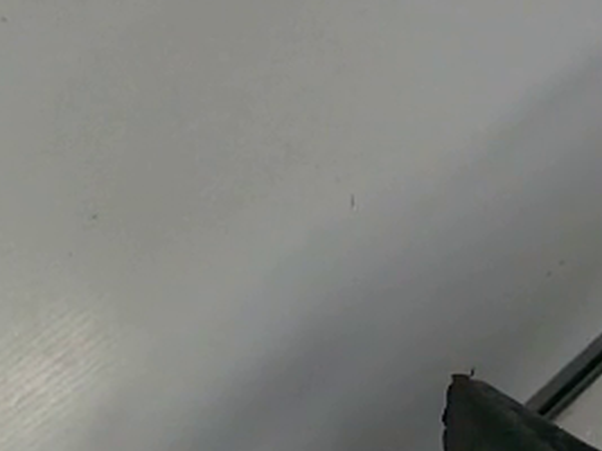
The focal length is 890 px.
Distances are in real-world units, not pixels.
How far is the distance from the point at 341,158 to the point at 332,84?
0.032 m

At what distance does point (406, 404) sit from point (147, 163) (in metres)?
0.144

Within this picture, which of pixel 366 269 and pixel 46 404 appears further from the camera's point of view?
pixel 366 269

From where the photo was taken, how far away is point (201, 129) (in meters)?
0.365

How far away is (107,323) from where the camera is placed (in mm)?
345

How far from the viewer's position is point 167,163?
360 mm

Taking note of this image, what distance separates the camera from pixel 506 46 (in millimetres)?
394

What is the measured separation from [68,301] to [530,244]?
0.193m

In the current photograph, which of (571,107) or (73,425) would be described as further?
(571,107)

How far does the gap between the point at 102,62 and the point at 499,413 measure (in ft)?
0.921

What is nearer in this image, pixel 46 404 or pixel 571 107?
pixel 46 404

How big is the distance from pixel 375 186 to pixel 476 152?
4.7cm

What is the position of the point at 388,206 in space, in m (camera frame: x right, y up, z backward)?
(0.036, 0.007, -0.373)

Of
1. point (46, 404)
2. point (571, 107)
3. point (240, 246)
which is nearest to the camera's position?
point (46, 404)

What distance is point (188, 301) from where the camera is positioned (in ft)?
1.154

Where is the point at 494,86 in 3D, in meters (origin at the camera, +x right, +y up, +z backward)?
(0.082, 0.059, -0.390)

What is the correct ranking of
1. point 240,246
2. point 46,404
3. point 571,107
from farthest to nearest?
point 571,107 > point 240,246 > point 46,404

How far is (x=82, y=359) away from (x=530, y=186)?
0.200 meters

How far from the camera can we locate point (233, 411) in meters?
0.347

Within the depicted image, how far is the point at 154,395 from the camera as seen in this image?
0.343 m

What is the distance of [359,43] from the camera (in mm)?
383

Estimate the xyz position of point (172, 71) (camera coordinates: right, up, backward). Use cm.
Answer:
(-5.3, 6.3, -36.7)

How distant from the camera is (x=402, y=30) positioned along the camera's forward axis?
0.387 m
